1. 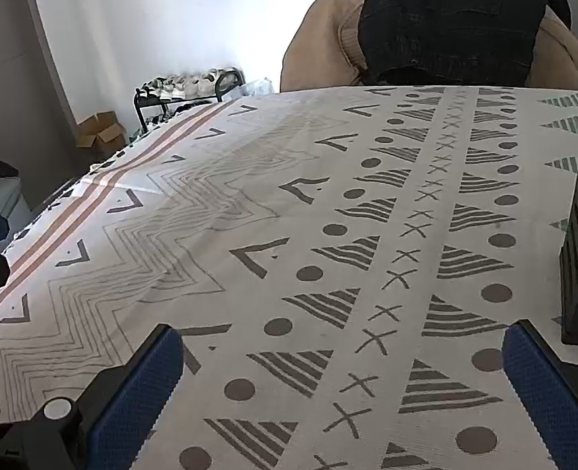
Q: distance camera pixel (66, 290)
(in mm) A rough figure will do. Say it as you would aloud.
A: three hundred twenty-one millimetres
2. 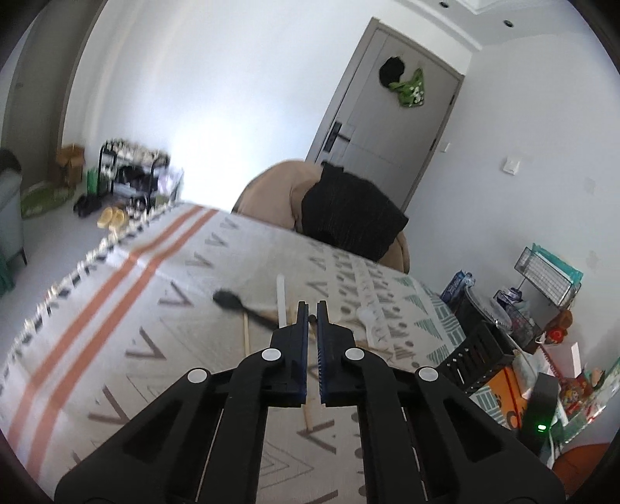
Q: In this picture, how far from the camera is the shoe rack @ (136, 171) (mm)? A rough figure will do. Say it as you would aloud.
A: one thousand three hundred eighty-six millimetres
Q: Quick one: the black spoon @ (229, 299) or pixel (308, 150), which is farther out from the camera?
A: pixel (308, 150)
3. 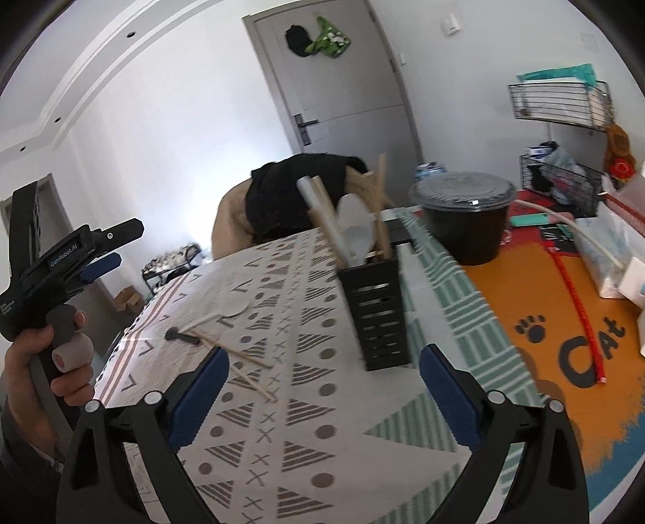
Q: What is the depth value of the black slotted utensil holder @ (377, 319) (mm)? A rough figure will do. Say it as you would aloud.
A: one hundred ninety-two millimetres
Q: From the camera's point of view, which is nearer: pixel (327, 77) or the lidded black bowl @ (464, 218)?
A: the lidded black bowl @ (464, 218)
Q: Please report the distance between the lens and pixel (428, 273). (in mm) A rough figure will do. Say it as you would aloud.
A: three hundred sixteen millimetres
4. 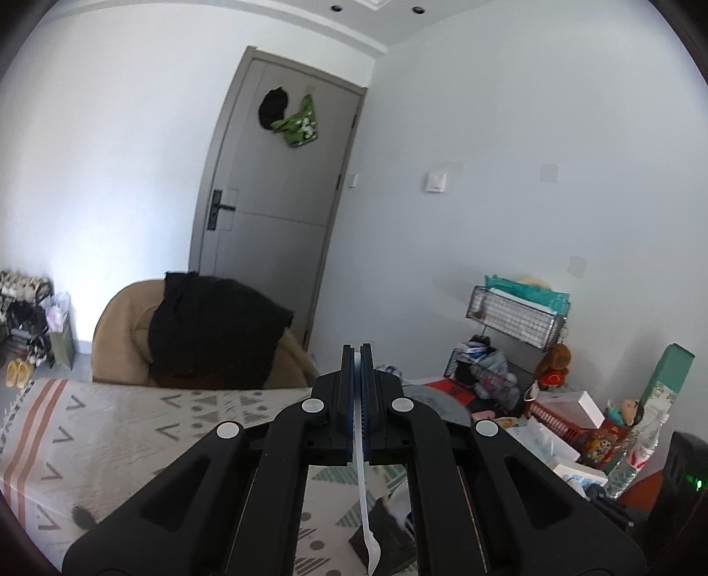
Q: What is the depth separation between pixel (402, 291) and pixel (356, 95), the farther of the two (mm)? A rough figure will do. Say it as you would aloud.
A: three hundred seventy-two millimetres
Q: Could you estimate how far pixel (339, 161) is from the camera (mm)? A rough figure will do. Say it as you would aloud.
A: one thousand six hundred sixty-one millimetres
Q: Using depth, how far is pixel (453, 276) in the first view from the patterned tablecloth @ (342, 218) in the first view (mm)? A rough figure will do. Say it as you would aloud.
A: one hundred four millimetres
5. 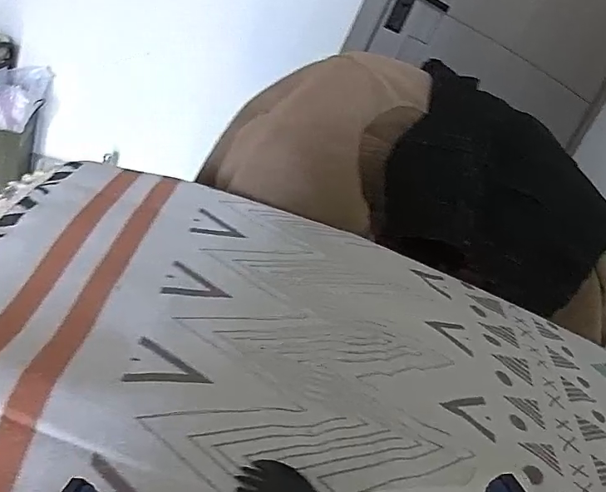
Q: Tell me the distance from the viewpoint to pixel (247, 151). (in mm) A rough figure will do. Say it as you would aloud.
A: five hundred eleven millimetres
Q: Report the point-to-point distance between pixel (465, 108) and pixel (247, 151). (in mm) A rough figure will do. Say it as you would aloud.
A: two hundred forty-two millimetres
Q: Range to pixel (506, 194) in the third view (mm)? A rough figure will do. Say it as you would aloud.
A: two hundred forty-two millimetres
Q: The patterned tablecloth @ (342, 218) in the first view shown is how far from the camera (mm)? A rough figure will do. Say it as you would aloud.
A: three hundred eight millimetres
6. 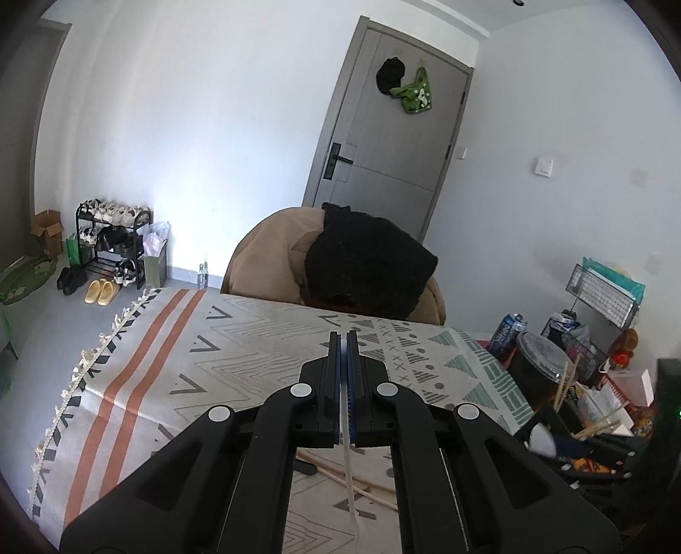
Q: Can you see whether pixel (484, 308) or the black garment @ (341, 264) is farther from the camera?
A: pixel (484, 308)
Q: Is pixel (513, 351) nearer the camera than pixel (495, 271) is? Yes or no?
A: yes
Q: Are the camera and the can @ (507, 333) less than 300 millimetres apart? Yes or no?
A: no
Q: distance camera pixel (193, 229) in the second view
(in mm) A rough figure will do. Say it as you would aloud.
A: four hundred eight millimetres
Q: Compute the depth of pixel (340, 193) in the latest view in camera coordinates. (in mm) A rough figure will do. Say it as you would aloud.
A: one thousand five hundred ninety-five millimetres
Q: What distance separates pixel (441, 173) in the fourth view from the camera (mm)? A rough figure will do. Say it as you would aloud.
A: one thousand nineteen millimetres
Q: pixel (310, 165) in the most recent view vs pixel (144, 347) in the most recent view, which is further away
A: pixel (310, 165) in the most recent view
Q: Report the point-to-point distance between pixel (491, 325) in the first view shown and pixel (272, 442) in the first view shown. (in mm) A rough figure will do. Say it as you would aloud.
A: one hundred thirty millimetres
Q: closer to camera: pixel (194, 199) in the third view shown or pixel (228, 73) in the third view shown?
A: pixel (228, 73) in the third view shown
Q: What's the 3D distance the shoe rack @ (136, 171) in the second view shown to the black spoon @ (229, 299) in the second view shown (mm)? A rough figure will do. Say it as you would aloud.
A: one thousand seven hundred fifty-five millimetres
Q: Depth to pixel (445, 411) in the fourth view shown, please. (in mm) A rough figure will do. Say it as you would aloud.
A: four hundred two millimetres
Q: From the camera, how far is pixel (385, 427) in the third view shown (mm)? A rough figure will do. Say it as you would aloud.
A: one hundred seventy-six millimetres
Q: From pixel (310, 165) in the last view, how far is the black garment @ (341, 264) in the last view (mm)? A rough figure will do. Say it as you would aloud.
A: one thousand one hundred sixty-two millimetres
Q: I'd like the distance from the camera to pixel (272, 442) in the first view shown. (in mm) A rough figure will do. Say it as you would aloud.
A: one hundred seventy-eight millimetres
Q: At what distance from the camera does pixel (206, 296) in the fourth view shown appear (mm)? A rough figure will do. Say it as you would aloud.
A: five hundred fifteen millimetres
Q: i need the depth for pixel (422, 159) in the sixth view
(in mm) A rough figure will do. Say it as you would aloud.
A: one thousand five hundred seventy-one millimetres
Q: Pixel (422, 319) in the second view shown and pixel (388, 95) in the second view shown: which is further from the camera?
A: pixel (388, 95) in the second view shown
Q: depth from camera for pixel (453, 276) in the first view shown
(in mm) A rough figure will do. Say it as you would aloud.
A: two hundred thirty-two millimetres
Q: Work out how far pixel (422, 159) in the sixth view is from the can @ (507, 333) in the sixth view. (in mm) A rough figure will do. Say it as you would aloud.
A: one thousand four hundred twenty-six millimetres
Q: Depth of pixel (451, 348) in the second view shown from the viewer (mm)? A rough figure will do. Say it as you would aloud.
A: three hundred eighty-nine millimetres
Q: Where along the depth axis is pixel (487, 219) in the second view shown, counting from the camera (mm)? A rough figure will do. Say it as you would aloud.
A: nine hundred seventy-two millimetres
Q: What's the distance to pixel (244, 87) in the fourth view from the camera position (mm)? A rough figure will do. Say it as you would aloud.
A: one thousand one hundred ninety-four millimetres
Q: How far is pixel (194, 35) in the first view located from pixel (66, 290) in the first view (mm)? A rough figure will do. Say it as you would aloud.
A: one thousand nine hundred seventy-eight millimetres
